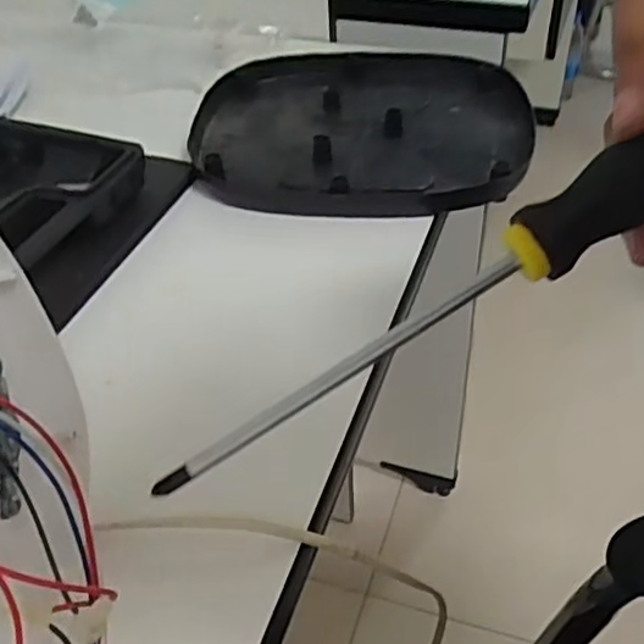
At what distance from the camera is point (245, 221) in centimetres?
47.3

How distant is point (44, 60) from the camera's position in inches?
25.88

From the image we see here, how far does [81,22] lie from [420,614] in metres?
0.827

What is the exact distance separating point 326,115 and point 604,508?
67.8cm

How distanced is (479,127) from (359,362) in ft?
1.164

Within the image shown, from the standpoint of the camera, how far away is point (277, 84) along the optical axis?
1.903 ft

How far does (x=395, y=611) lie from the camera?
3.378ft

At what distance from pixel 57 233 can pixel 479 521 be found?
2.436 ft

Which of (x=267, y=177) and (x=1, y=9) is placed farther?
(x=1, y=9)

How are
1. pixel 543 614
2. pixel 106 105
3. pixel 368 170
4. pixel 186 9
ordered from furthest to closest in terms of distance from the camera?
pixel 543 614 > pixel 186 9 > pixel 106 105 > pixel 368 170

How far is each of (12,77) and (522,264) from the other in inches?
21.76

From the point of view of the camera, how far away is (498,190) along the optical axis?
455mm

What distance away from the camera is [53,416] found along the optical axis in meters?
0.301

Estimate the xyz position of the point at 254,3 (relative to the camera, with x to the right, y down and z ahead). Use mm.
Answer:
(-65, -304, 742)

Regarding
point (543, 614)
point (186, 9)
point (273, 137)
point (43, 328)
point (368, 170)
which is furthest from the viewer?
point (543, 614)

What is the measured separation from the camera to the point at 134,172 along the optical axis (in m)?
0.454

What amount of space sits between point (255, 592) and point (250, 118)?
0.361 m

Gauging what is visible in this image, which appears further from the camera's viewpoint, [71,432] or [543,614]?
[543,614]

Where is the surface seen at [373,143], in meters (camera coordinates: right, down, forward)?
(0.034, -0.117, 0.505)

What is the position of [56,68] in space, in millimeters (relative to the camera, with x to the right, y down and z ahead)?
(-218, -207, 637)

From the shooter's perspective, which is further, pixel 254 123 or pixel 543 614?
pixel 543 614

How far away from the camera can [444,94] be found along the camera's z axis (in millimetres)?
558

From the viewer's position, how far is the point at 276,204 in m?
0.460
